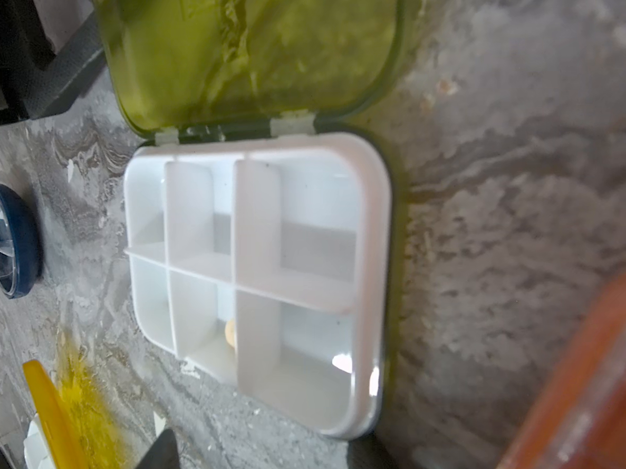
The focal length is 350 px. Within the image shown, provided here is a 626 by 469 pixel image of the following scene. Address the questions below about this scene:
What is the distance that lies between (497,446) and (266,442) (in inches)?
2.86

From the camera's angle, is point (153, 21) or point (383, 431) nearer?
point (383, 431)

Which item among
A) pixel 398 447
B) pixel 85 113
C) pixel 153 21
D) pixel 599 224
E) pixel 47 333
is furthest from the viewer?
pixel 47 333

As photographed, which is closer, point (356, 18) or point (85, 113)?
point (356, 18)

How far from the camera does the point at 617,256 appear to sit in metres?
0.07

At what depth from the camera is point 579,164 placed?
67mm

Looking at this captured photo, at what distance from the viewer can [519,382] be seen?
0.08 m

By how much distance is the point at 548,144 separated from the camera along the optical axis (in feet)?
0.23

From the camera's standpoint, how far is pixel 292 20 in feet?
0.30

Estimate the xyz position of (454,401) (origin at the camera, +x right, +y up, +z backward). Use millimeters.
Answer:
(31, -35, -83)

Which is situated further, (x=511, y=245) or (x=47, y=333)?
(x=47, y=333)

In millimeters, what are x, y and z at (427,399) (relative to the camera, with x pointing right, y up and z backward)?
(26, -36, -86)

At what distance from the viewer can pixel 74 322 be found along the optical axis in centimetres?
19.8

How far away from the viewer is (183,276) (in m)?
0.11

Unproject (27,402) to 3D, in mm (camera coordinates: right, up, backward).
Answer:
(-264, -145, -290)

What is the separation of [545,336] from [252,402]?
88 mm

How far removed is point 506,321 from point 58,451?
0.835ft

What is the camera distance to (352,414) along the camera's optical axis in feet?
0.28

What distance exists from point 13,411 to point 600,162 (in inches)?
18.64

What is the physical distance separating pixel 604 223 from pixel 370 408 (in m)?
0.06

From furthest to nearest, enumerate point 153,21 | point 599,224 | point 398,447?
point 153,21 > point 398,447 > point 599,224

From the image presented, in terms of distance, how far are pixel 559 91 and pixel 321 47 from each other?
4.9cm

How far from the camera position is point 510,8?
0.07 m
